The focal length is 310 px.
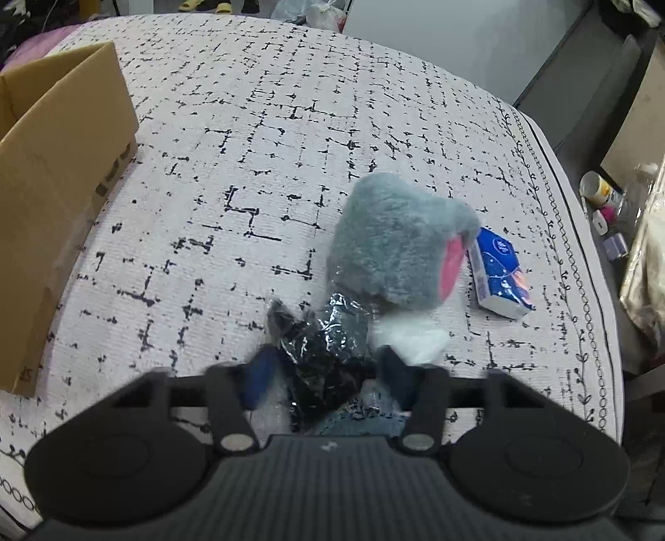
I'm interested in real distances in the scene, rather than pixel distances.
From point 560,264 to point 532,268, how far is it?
0.196ft

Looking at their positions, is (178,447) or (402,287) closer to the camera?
(178,447)

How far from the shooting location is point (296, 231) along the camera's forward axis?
202 millimetres

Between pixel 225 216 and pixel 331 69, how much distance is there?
0.26m

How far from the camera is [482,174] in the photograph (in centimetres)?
29.9

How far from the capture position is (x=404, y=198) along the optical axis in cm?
13.9

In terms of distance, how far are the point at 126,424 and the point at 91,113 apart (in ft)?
0.54

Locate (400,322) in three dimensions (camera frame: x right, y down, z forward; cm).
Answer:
(3.9, 2.4, 16.2)

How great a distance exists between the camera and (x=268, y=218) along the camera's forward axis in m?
0.20

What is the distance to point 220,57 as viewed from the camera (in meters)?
0.29

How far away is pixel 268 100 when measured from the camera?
0.26 meters

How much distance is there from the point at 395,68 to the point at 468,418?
431mm

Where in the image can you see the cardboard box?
[54,199]

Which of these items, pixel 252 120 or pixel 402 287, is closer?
pixel 402 287

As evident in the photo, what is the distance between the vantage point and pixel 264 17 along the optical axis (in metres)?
1.30

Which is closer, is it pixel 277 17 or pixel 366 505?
pixel 366 505

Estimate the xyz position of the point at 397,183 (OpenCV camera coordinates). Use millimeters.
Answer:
(34, -47, 148)

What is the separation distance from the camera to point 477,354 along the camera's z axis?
0.20 m
